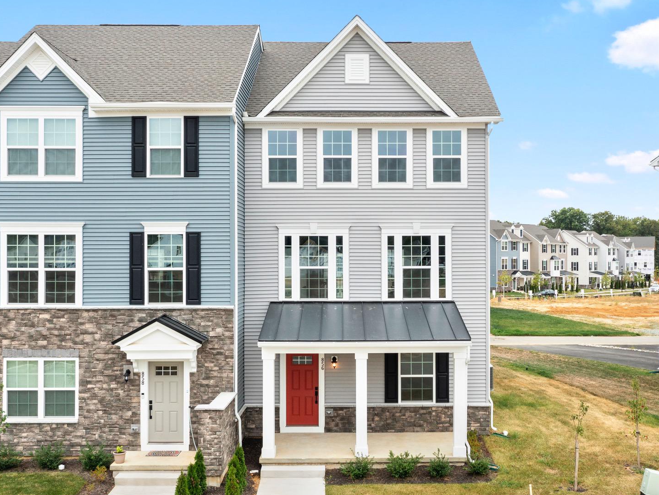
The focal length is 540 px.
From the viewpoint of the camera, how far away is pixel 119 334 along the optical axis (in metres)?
14.8

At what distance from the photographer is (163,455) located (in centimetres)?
1386

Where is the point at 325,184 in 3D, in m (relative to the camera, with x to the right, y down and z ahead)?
(-0.10, -1.87, 16.21)

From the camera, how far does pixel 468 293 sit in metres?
15.9

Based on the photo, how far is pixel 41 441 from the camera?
1462cm

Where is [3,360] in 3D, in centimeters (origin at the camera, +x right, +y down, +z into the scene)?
(-867, 302, 1487)

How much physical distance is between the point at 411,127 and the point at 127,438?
11.8m

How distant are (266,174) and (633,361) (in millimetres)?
22367

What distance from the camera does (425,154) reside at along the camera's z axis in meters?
16.1

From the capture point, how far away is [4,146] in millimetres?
15209

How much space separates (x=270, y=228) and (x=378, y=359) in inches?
198

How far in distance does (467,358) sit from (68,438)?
10.9 m

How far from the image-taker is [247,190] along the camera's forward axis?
16.3 metres

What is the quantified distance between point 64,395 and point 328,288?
7689 mm

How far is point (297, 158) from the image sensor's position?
16267 mm

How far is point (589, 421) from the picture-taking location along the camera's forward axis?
16.2 metres

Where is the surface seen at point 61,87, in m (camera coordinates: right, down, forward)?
(-7.16, -4.29, 15.17)

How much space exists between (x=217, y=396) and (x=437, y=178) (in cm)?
882
